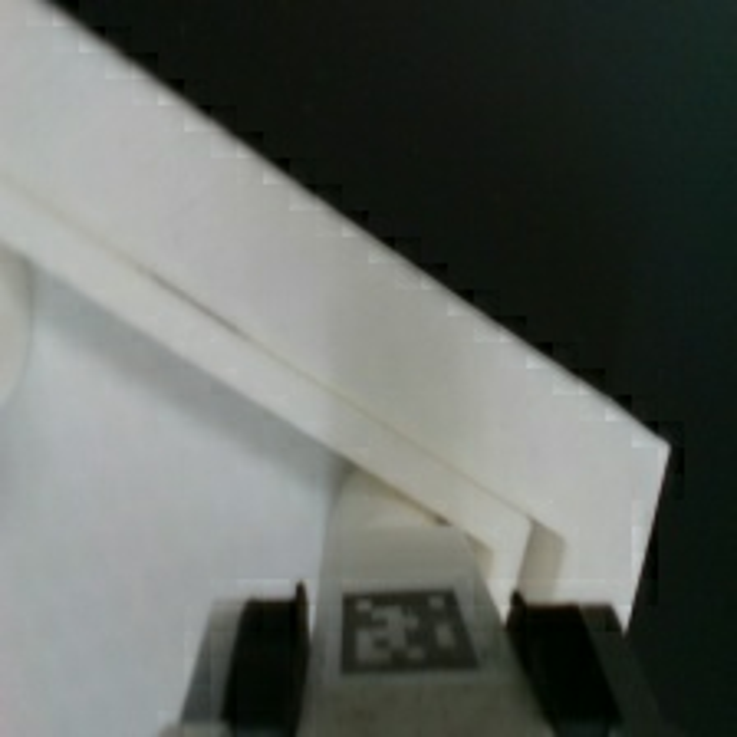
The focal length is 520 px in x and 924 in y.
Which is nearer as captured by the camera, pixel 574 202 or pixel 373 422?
pixel 373 422

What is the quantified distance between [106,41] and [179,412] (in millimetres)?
55

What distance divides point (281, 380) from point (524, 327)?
71mm

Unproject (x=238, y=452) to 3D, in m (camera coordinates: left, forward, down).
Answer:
(0.036, 0.140, 0.014)

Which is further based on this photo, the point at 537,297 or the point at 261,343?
the point at 537,297

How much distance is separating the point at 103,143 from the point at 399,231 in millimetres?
71

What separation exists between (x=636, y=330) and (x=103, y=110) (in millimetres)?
137

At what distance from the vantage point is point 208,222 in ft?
0.35

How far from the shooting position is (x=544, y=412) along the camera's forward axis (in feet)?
0.38

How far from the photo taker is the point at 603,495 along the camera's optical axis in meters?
0.12

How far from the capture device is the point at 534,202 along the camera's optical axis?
141mm

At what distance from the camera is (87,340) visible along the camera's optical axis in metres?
0.14

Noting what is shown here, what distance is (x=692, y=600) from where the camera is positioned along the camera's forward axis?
0.517 feet

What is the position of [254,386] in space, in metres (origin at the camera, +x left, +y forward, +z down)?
(0.026, 0.111, 0.003)

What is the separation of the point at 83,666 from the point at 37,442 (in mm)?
37

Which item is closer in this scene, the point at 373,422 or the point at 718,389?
the point at 373,422

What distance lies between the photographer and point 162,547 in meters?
0.14

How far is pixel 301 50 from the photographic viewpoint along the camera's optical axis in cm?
13.3

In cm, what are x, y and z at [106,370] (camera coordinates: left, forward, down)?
(6.9, 13.6, 0.1)

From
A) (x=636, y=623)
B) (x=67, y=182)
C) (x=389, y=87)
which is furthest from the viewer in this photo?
(x=636, y=623)

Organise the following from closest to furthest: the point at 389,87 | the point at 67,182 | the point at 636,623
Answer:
the point at 67,182 → the point at 389,87 → the point at 636,623

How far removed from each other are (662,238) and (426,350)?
3.08 inches

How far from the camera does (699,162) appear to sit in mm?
143
